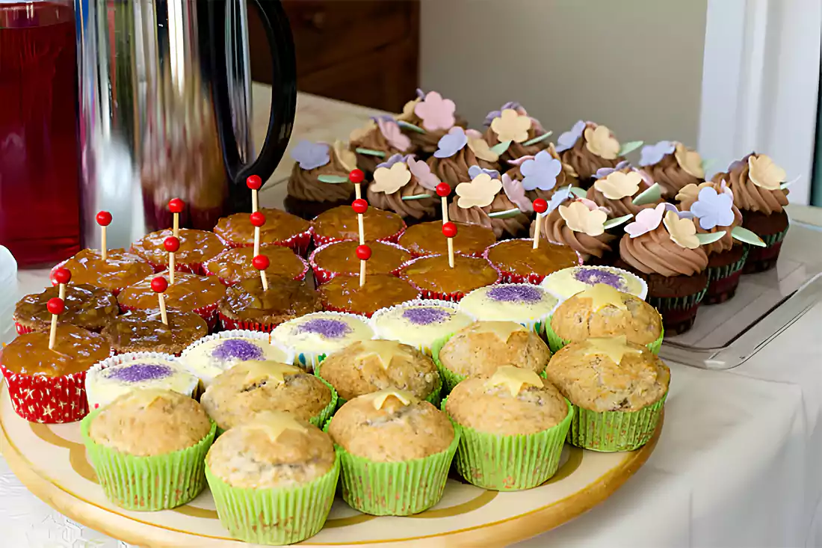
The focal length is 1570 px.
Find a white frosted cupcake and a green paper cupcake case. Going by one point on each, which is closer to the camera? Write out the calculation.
White frosted cupcake: at (231, 353), depth ≈ 96.4 cm
Green paper cupcake case: at (395, 481), depth ≈ 86.1 cm
Comparison: 86.1 < 96.4
Answer: green paper cupcake case
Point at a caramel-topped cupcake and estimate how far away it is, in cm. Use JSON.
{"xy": [155, 332], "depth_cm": 99.8}
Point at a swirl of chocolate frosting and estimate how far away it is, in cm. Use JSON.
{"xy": [660, 254], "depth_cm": 112.4}
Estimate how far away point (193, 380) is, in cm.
93.9
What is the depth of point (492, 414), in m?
0.898
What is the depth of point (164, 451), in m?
0.866
